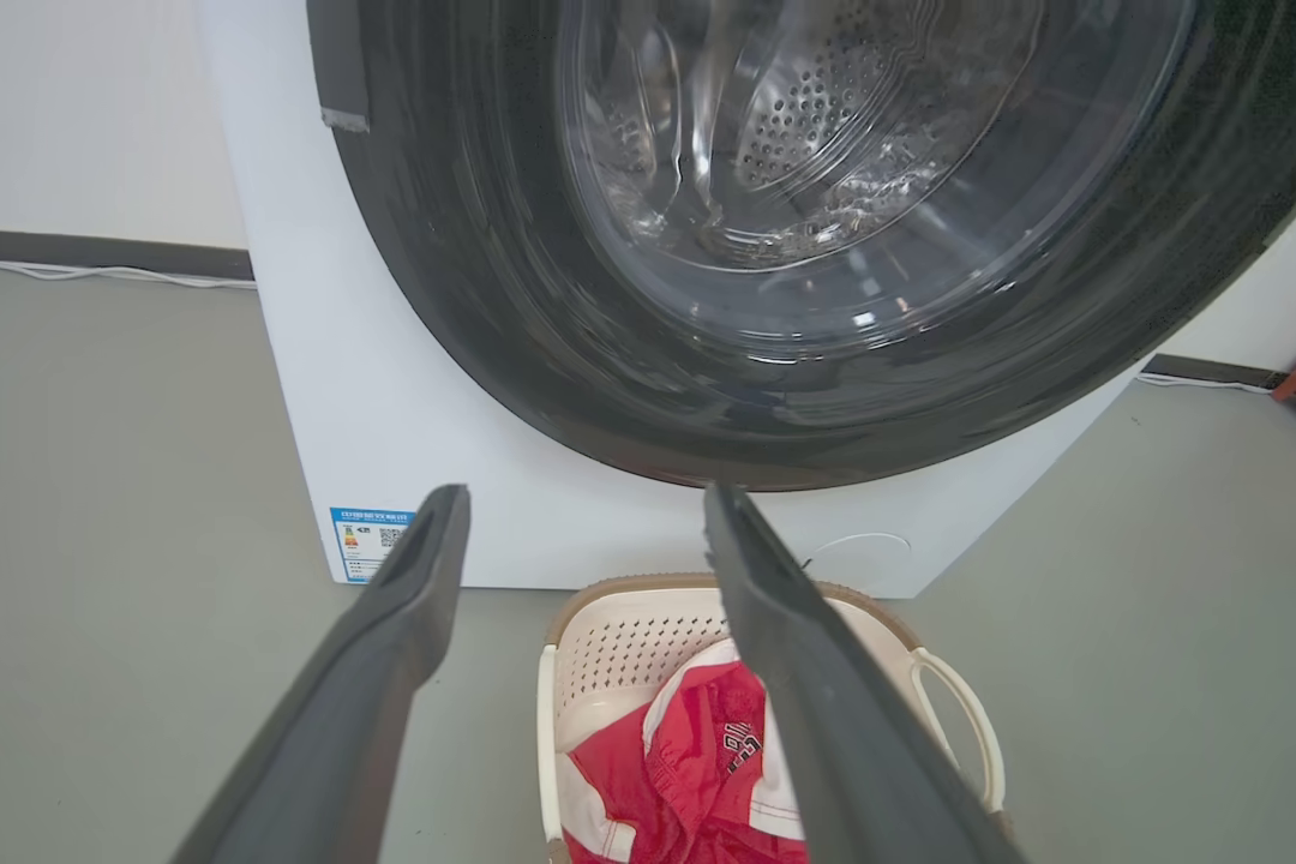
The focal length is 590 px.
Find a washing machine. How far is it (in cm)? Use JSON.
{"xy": [784, 247], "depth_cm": 39.2}
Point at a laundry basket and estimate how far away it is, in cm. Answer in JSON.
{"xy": [634, 625], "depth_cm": 46.9}
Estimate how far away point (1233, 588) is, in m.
0.710
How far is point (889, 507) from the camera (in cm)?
53.3
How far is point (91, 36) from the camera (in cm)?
65.5
